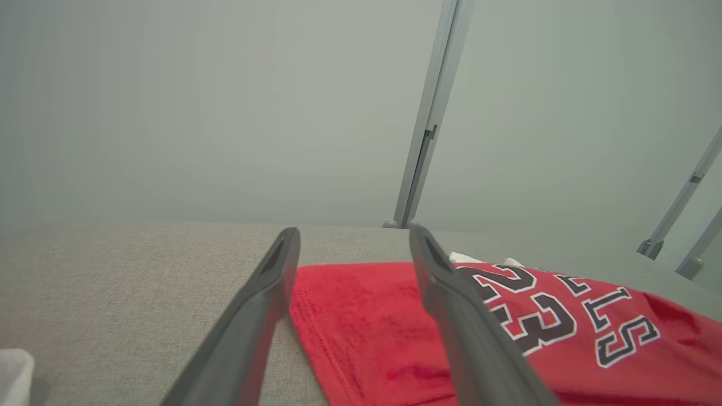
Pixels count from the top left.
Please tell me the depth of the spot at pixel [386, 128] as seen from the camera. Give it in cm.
About 65.8 centimeters from the camera.
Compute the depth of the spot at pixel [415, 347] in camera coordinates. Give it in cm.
Around 20.1 centimeters.
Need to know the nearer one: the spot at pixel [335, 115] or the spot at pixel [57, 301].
The spot at pixel [57, 301] is closer.
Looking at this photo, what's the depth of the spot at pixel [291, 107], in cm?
Roughly 60.0 centimeters from the viewpoint.
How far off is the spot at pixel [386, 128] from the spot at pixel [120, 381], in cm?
roughly 59.9 centimeters
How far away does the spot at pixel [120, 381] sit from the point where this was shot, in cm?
17.5 centimeters.
